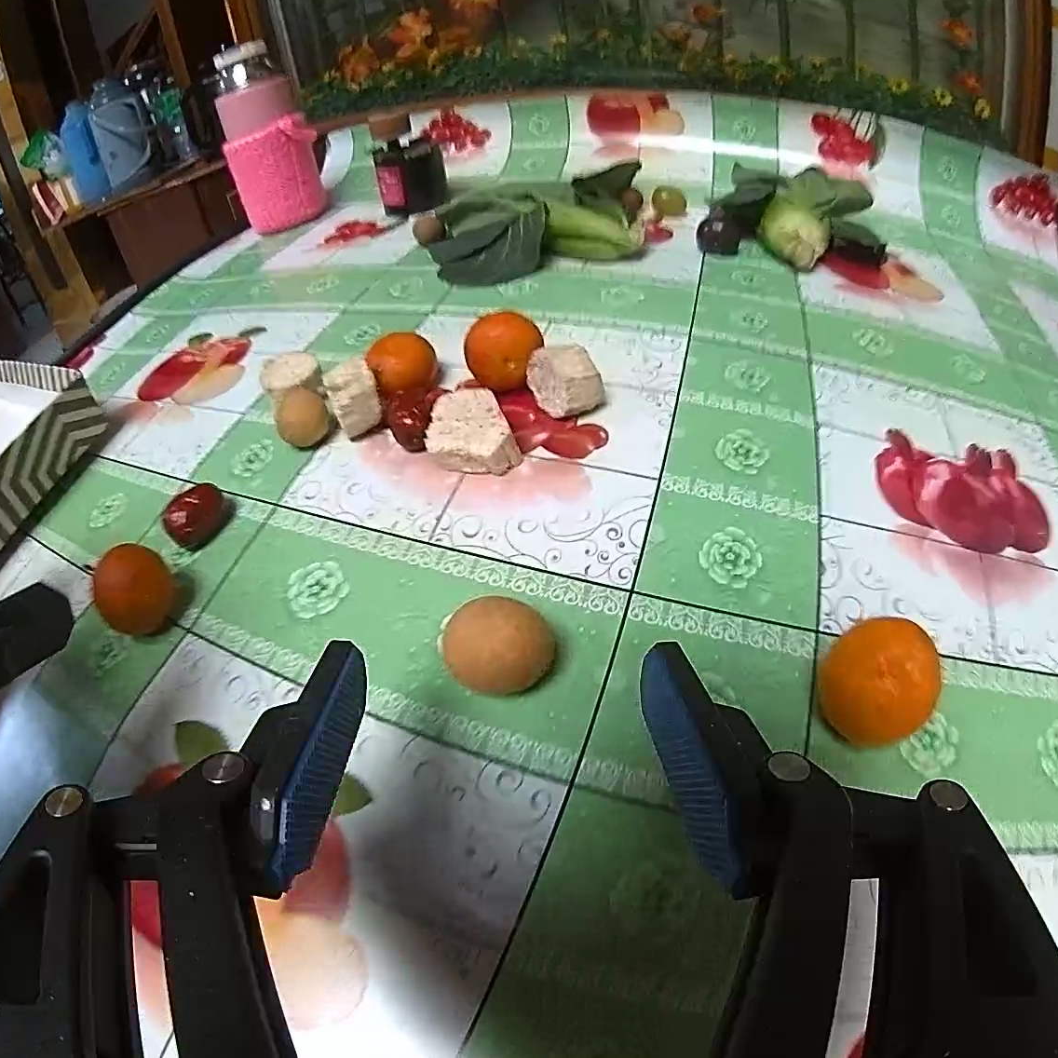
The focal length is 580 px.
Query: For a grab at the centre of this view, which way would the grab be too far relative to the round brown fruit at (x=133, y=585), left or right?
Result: right
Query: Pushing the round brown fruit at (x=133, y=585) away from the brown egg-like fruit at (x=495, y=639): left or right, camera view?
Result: left
